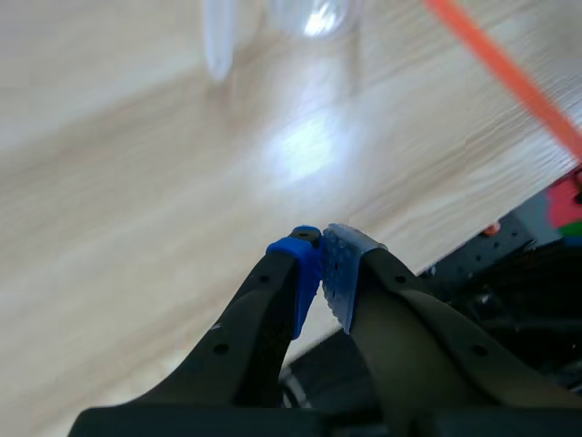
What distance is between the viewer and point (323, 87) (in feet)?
0.820

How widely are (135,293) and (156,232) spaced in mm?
37

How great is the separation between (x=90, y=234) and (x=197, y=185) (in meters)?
0.070

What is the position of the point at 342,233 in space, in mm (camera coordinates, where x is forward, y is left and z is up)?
(119, -16, -2)

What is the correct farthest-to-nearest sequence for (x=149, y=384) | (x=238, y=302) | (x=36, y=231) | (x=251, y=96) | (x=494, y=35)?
(x=494, y=35)
(x=251, y=96)
(x=36, y=231)
(x=149, y=384)
(x=238, y=302)

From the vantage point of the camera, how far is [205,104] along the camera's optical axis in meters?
0.243

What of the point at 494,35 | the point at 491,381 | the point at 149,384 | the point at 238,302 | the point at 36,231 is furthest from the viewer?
the point at 494,35

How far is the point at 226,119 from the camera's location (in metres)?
0.240

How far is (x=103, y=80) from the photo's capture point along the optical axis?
247 mm

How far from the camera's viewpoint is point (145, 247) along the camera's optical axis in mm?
211

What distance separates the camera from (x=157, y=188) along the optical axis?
22.3 centimetres

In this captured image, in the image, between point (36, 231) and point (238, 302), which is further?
point (36, 231)

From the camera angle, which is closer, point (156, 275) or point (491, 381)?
point (491, 381)

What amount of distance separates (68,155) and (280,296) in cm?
20.7

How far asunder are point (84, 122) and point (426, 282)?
376mm

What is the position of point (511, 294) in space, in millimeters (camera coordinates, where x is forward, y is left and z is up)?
(358, -220, -69)

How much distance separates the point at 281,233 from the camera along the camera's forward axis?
0.216m

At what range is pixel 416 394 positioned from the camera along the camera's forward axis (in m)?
0.077

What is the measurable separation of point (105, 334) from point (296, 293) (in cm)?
14.0

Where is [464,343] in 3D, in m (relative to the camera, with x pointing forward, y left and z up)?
(0.068, -0.033, -0.022)

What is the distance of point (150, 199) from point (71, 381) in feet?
0.353

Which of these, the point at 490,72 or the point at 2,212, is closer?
the point at 2,212

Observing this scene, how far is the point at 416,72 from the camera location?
0.257 meters
